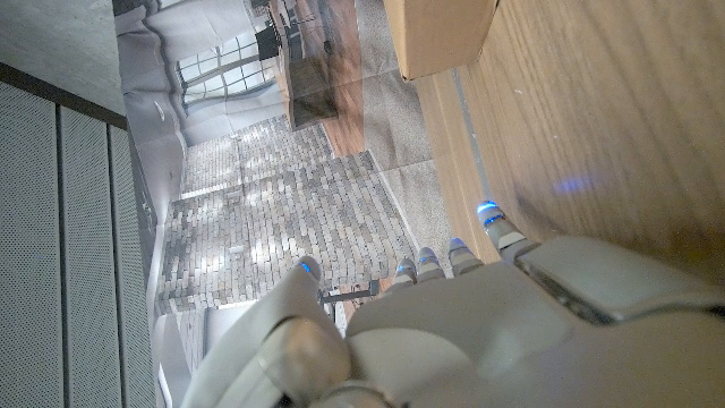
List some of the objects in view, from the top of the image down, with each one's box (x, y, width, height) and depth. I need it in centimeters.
brown cardboard box: [384, 0, 112, 80], 17.5 cm
grey perforated panel: [61, 108, 60, 299], 110.7 cm
grey perforated panel: [111, 127, 44, 280], 123.7 cm

